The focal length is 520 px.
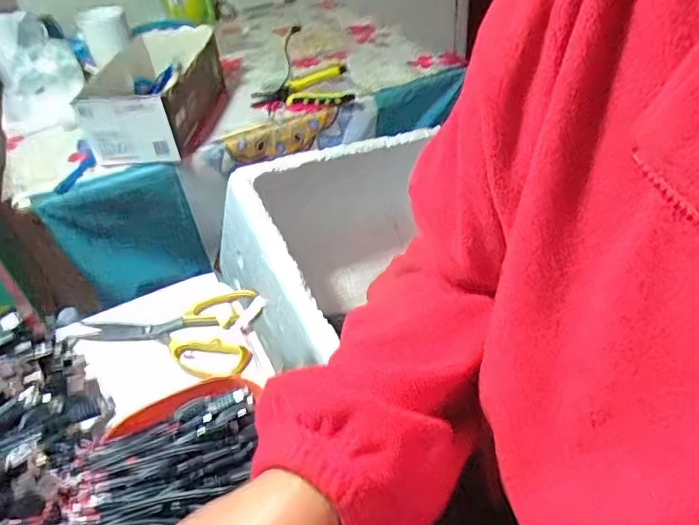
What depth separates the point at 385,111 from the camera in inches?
33.04

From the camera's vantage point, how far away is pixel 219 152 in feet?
2.426

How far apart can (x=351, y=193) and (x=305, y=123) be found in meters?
0.127

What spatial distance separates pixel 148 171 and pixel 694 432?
686 millimetres

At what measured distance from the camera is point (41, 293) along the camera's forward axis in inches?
39.68

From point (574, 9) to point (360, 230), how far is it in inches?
24.55

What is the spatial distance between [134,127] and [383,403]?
55.3cm

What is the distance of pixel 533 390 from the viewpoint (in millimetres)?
261

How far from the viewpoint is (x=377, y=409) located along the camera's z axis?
27.2 cm

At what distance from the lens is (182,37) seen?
82.2 centimetres

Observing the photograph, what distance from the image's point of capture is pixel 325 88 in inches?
32.94

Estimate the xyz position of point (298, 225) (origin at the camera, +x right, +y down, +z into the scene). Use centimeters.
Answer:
(-7.4, -5.3, 75.4)

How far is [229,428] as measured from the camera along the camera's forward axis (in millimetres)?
386

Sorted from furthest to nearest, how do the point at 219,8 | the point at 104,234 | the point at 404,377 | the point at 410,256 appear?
the point at 219,8
the point at 104,234
the point at 410,256
the point at 404,377

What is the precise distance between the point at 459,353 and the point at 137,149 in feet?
1.864

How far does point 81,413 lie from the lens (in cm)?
41.5

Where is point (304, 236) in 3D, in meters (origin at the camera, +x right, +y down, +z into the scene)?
(-0.067, -0.038, 0.775)

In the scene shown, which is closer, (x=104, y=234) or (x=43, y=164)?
(x=104, y=234)

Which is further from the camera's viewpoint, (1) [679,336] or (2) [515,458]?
(2) [515,458]

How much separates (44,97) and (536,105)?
837 millimetres

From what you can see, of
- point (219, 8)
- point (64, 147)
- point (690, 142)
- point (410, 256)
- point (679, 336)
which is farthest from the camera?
point (219, 8)

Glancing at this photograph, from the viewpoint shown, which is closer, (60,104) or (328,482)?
(328,482)

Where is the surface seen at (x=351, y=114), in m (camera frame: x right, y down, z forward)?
(0.004, -0.230, 0.815)
